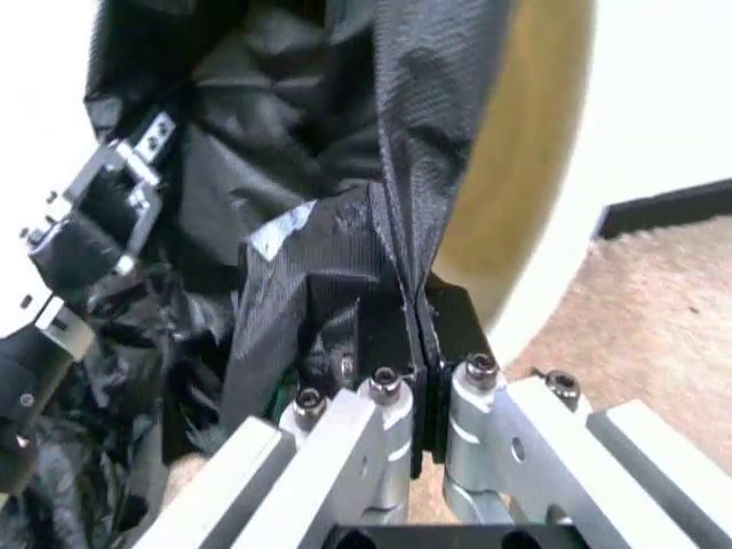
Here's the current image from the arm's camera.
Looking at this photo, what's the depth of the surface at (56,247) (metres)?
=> 0.183
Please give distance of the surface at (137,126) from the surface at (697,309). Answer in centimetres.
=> 63.6
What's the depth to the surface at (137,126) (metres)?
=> 0.214
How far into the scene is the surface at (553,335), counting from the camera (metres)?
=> 0.541
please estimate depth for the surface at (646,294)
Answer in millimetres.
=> 509
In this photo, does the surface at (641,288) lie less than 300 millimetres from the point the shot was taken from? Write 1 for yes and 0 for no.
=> 0
